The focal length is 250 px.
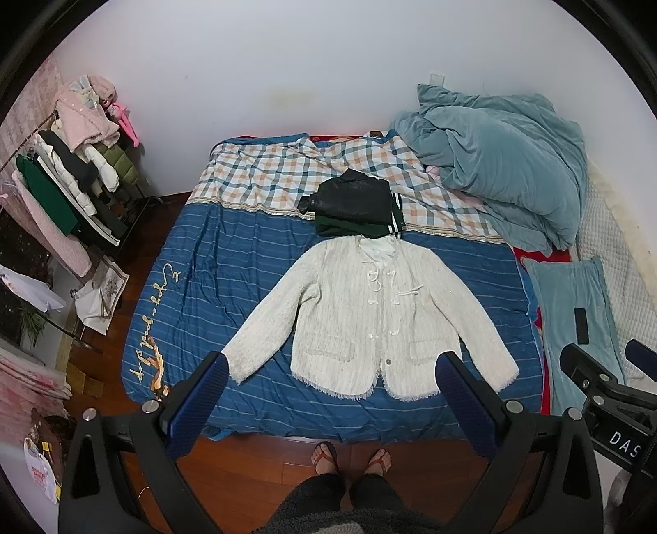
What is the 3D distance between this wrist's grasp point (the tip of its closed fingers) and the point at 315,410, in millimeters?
674

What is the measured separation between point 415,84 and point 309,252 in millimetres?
1187

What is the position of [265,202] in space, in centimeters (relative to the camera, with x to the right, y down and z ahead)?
(-32.6, -39.7, 117.1)

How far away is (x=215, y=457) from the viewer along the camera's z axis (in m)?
1.026

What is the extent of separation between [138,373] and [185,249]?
1.962ft

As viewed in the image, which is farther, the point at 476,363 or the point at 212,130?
the point at 212,130

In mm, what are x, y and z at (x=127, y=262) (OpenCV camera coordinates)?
(-1764, -175, 1651)

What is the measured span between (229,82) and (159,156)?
91.7cm

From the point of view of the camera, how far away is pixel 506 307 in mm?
851

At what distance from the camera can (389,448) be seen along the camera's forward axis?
3.548ft

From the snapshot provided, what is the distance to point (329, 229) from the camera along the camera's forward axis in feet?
3.362

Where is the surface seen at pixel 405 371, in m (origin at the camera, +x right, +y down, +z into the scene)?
(0.239, 0.286, 0.751)

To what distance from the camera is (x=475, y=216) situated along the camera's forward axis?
106.2 centimetres

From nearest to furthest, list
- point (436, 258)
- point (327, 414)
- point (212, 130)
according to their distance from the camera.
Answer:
1. point (327, 414)
2. point (436, 258)
3. point (212, 130)

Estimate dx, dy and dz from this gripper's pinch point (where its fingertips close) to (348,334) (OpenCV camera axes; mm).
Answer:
(58, 140, 706)

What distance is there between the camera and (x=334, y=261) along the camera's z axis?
98.3cm

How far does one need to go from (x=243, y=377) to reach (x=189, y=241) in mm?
698

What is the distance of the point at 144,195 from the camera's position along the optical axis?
6.106ft

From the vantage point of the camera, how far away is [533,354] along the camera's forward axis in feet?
2.382

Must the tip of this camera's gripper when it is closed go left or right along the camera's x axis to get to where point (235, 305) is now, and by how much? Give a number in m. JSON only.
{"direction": "left", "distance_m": 0.368}

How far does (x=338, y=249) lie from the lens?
3.297ft

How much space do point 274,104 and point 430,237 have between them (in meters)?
1.218

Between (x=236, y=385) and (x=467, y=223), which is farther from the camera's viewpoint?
(x=467, y=223)

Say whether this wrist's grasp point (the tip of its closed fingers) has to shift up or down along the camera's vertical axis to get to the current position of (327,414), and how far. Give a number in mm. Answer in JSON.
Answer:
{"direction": "down", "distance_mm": 370}

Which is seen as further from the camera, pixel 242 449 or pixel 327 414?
pixel 242 449

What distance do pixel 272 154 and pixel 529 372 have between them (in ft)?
5.629

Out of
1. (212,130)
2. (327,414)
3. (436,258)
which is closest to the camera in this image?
(327,414)
